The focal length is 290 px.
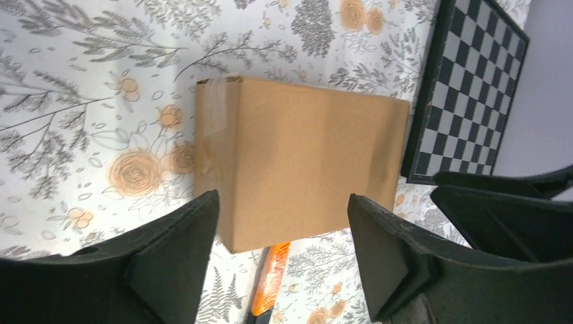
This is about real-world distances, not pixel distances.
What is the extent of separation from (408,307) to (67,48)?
0.825 ft

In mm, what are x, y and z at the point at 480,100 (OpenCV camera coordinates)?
(345, -115, 517)

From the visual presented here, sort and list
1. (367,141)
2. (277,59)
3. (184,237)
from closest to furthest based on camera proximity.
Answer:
1. (184,237)
2. (367,141)
3. (277,59)

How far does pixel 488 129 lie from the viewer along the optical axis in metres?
0.559

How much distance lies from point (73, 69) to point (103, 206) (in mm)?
106

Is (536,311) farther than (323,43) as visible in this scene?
No

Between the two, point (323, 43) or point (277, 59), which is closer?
point (277, 59)

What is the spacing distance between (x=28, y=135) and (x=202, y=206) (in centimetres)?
16.2

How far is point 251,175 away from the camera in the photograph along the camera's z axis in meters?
0.193

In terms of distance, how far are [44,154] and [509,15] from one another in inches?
29.80

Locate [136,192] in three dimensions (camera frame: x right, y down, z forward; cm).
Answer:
(-12.8, 2.3, 24.3)

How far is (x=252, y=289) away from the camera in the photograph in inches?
13.27

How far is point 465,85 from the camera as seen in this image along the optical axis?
0.477 meters

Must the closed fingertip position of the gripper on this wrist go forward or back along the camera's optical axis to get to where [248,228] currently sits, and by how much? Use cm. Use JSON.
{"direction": "forward", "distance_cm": 5.2}

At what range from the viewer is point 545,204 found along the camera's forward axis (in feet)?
0.590

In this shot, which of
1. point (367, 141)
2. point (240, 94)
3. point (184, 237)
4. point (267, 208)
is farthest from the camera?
point (367, 141)

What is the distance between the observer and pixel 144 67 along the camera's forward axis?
228 millimetres

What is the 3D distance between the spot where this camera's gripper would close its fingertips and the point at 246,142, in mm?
55

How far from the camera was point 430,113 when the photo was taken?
0.435 meters

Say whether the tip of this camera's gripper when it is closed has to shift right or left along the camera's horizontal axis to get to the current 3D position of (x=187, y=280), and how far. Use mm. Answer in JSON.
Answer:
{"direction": "left", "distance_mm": 35}

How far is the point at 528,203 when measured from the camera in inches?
7.31

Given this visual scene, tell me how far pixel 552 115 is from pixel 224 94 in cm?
70.7

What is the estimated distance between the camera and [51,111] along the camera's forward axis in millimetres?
201

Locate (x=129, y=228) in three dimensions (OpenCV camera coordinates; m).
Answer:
(-0.135, 0.054, 0.247)

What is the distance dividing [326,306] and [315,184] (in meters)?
0.275

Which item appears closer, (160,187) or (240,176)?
(240,176)

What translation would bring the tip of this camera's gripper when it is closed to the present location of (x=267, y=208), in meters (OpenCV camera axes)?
(-0.012, 0.012, 0.057)
